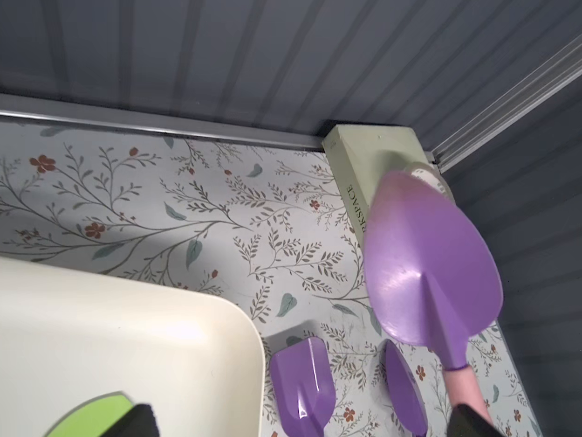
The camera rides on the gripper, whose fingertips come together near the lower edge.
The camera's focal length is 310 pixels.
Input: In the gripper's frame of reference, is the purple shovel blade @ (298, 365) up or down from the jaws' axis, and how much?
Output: 6.6 in down
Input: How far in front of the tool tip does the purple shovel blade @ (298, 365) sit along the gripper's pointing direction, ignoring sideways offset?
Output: 6.8 in
